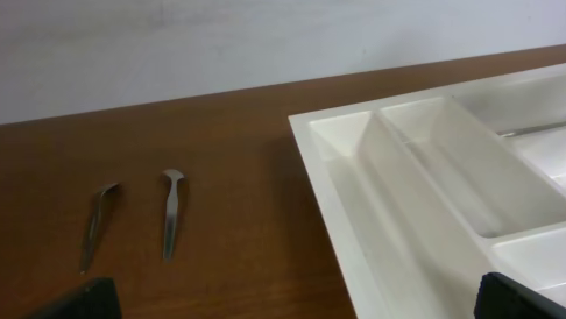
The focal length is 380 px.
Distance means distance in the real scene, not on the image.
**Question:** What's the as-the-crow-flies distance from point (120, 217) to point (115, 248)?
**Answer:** Approximately 44mm

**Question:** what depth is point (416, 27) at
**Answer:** Approximately 572mm

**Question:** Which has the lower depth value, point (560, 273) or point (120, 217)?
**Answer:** Point (560, 273)

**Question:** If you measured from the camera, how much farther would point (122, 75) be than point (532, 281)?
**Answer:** Approximately 334mm

